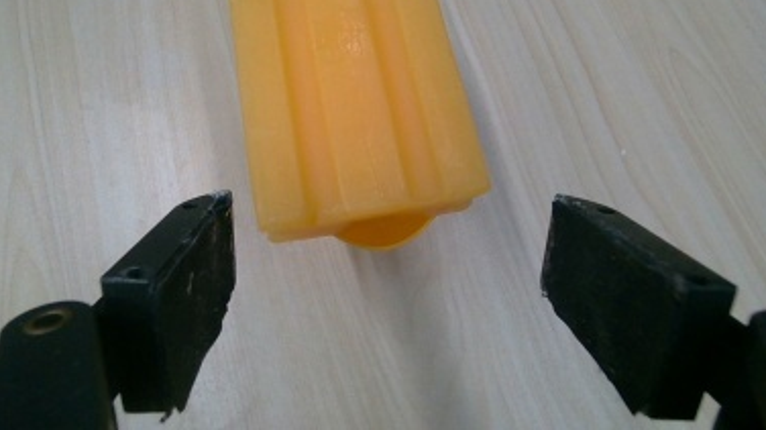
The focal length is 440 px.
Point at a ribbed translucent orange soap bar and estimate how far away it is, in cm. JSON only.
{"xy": [365, 157], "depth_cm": 13.6}
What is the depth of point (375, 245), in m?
0.157
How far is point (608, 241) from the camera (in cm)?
7.7
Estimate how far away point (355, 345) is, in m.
0.201
